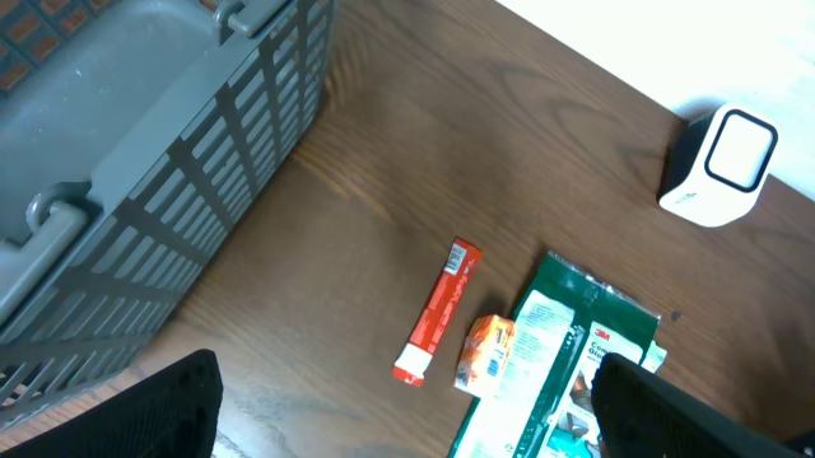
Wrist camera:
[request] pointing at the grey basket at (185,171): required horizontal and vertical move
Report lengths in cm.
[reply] 12.3cm to the left, 0.2cm up
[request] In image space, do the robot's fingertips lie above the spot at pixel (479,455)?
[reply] yes
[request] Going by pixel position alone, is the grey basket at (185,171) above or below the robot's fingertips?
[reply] above
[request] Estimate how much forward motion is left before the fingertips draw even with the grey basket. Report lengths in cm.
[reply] 14.5cm
